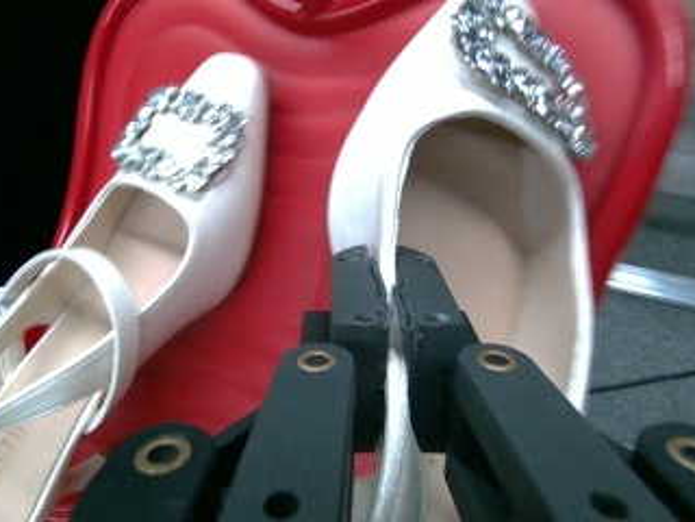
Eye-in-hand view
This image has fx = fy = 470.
Query: Does point (617, 414) or the red tray at (294, 131) sit farther from the camera? Format: JSON
Result: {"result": "point (617, 414)"}
Query: Can you estimate how far point (246, 288) is from point (617, 414)? (in inches) A rough figure will do. Format: JSON
Result: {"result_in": 45}
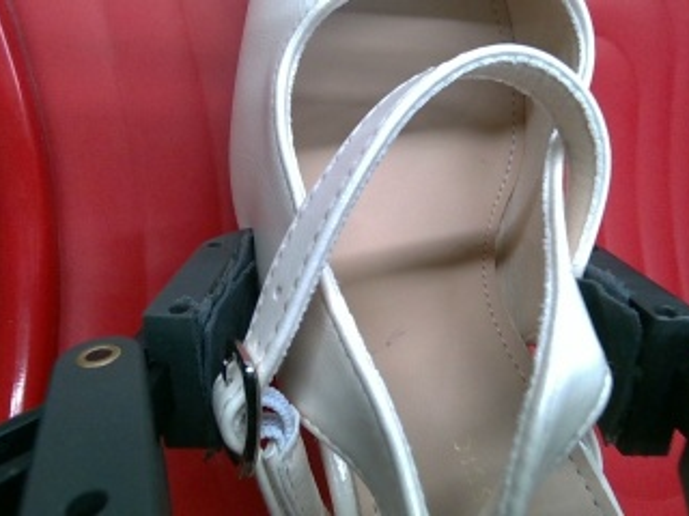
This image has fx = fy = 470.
Query: Does point (280, 291) or point (61, 248) sit farther from the camera? Format: JSON
Result: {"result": "point (61, 248)"}
Query: Can you estimate how far point (61, 248) is from point (403, 295)? (in inches) A rough figure will do. Format: JSON
Result: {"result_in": 3}
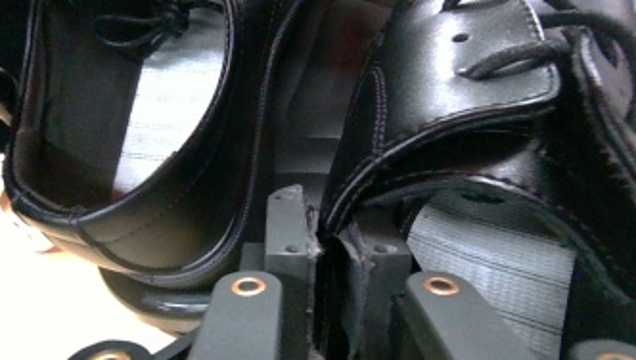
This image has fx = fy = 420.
Query: Does point (83, 104) or point (83, 265) sit farther from the camera? Format: JSON
Result: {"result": "point (83, 265)"}
Query: Can you estimate how far point (83, 104) is from point (489, 104)? (in inches) A rough figure will do. Format: JSON
Result: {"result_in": 6}
